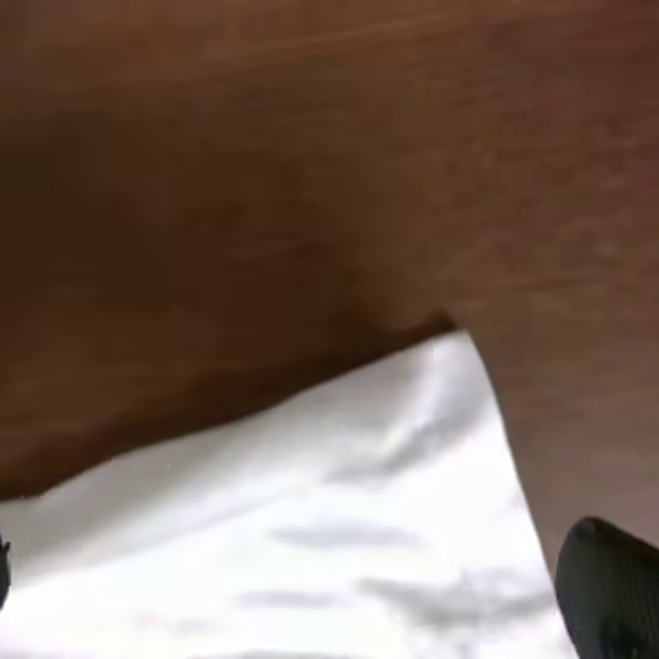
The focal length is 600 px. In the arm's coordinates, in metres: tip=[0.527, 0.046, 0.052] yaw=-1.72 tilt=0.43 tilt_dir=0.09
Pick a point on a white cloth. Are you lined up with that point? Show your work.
White cloth: at (313, 533)
Going straight down, the gripper lands at: (306, 466)
Error right in the picture ≈ 0.003 m
Error up in the picture ≈ -0.018 m
Picture right, in the arm's axes = (cos(yaw), sin(yaw)) = (cos(-1.72), sin(-1.72)) = (-0.149, -0.989)
Picture up, in the arm's axes = (-sin(yaw), cos(yaw)) = (0.989, -0.149)
Move = error right · picture right + error up · picture up = 0.003 · (-0.149, -0.989) + (-0.018) · (0.989, -0.149) = (-0.018, 0.000) m
New position = tip + move = (0.527, 0.046) + (-0.018, 0.000) = (0.509, 0.046) m
Length of the move = √((-0.018)² + 0.000²) = 0.018 m
Lined up (within 0.02 m)? 0.018 < 0.02, so yes
